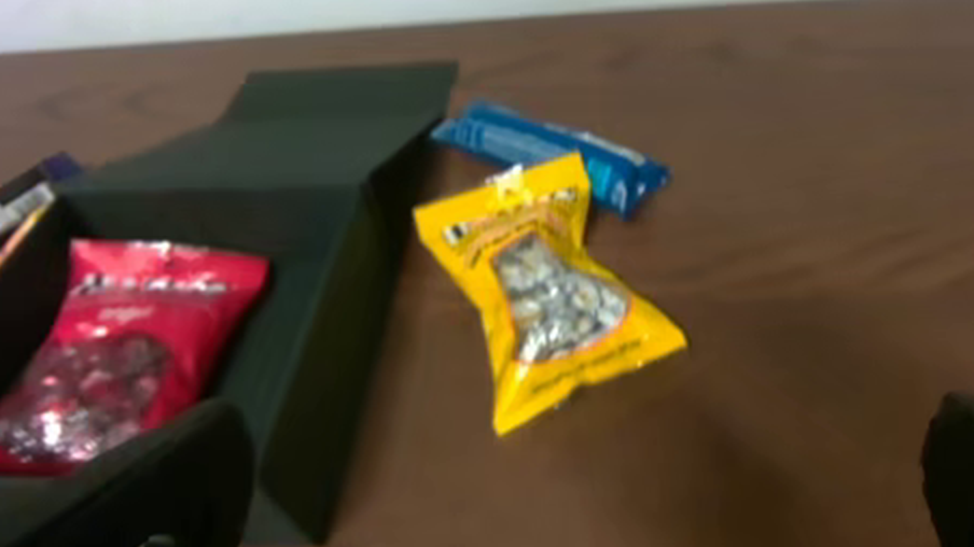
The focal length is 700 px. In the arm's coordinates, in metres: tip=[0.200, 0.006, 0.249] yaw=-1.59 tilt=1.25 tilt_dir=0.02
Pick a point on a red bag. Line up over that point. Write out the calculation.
Red bag: at (160, 296)
Spot straight below the gripper: below the picture
Gap right in the picture ≈ -0.275 m
Gap up in the picture ≈ 0.212 m
Picture right, in the arm's axes = (cos(yaw), sin(yaw)) = (cos(-1.59), sin(-1.59)) = (-0.019, -1.000)
Picture up, in the arm's axes = (-sin(yaw), cos(yaw)) = (1.000, -0.019)
Move = gap right × picture right + gap up × picture up = -0.275 × (-0.019, -1.000) + 0.212 × (1.000, -0.019) = (0.217, 0.271) m
New position = tip + move = (0.200, 0.006) + (0.217, 0.271) = (0.417, 0.277) m
Distance to move = √(0.217² + 0.271²) = 0.347 m
Lined up to begin with (within 0.02 m)? 0.347 ≥ 0.02, so no
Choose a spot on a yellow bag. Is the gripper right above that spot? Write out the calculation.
Yellow bag: at (576, 332)
Spot straight below the gripper: below the picture
Gap right in the picture ≈ -0.028 m
Gap up in the picture ≈ 0.181 m
Picture right, in the arm's axes = (cos(yaw), sin(yaw)) = (cos(-1.59), sin(-1.59)) = (-0.019, -1.000)
Picture up, in the arm's axes = (-sin(yaw), cos(yaw)) = (1.000, -0.019)
Move = gap right × picture right + gap up × picture up = -0.028 × (-0.019, -1.000) + 0.181 × (1.000, -0.019) = (0.182, 0.025) m
New position = tip + move = (0.200, 0.006) + (0.182, 0.025) = (0.382, 0.031) m
Distance to move = √(0.182² + 0.025²) = 0.184 m
Lined up (within 0.02 m)? 0.184 ≥ 0.02, so no
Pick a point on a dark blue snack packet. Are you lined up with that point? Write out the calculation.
Dark blue snack packet: at (505, 138)
Spot straight below the gripper: below the picture
Gap right in the picture ≈ -0.080 m
Gap up in the picture ≈ 0.343 m
Picture right, in the arm's axes = (cos(yaw), sin(yaw)) = (cos(-1.59), sin(-1.59)) = (-0.019, -1.000)
Picture up, in the arm's axes = (-sin(yaw), cos(yaw)) = (1.000, -0.019)
Move = gap right × picture right + gap up × picture up = -0.080 × (-0.019, -1.000) + 0.343 × (1.000, -0.019) = (0.345, 0.073) m
New position = tip + move = (0.200, 0.006) + (0.345, 0.073) = (0.545, 0.079) m
Distance to move = √(0.345² + 0.073²) = 0.353 m
Lined up (within 0.02 m)? 0.353 ≥ 0.02, so no
